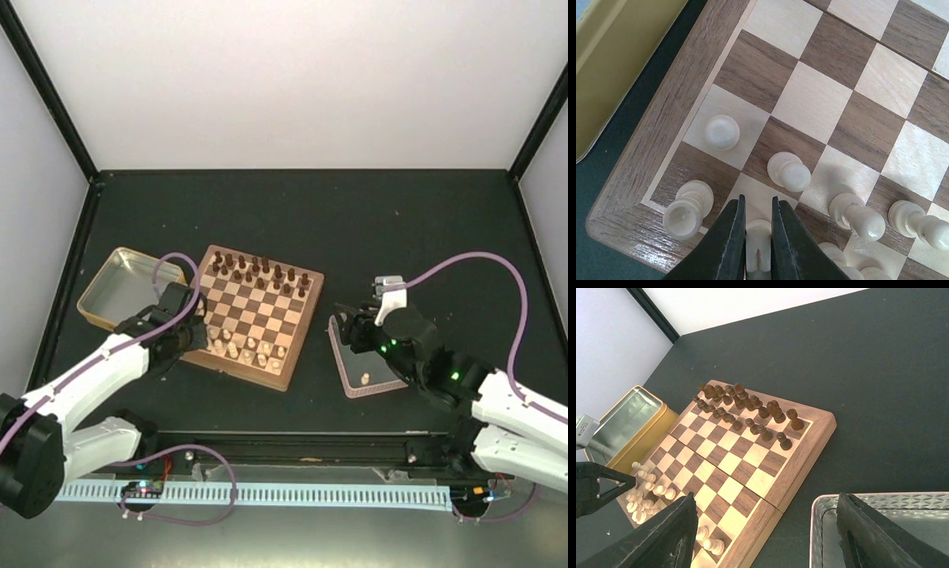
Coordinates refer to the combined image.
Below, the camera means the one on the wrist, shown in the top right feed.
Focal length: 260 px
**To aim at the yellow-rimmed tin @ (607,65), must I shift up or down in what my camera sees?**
up

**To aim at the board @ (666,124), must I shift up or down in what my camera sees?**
up

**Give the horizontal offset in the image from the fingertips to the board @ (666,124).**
4.3 centimeters left

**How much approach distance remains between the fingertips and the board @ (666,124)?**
3.2 centimeters

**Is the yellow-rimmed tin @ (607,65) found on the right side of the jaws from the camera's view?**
no

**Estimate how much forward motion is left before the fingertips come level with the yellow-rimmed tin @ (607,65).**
3.6 centimeters

